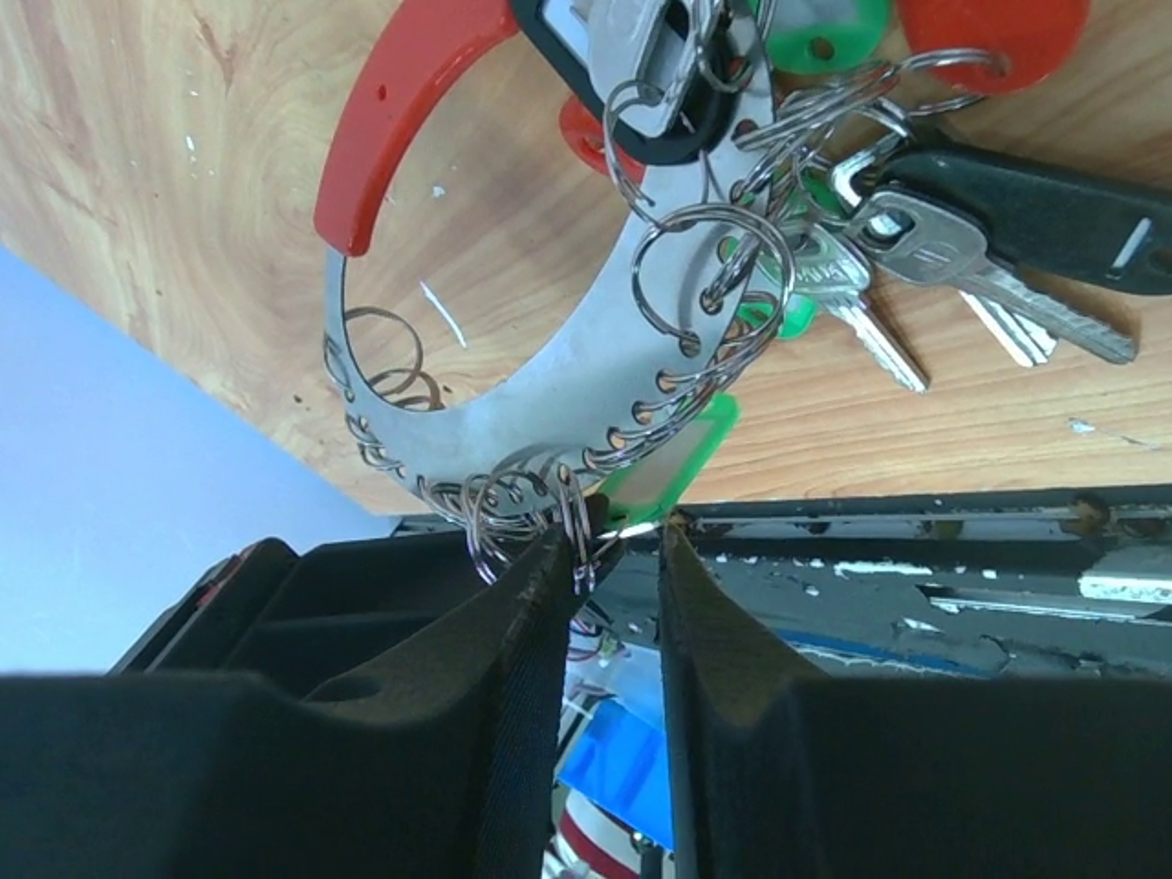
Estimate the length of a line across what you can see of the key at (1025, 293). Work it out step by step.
Actual size ≈ 5.2 cm
Edge pixels: (859, 211), (1136, 349)
Size in the image = √((1136 - 859)² + (349 - 211)²) = 309 px
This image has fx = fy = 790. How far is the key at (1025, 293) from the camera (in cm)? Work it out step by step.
Distance = focal length · actual size / size in the image = 790 · 5.2 / 309 = 13.3 cm
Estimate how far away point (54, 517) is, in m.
0.704
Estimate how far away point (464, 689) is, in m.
0.071
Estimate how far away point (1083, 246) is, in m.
0.113
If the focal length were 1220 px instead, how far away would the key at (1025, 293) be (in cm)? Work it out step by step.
Distance = focal length · actual size / size in the image = 1220 · 5.2 / 309 = 20.5 cm
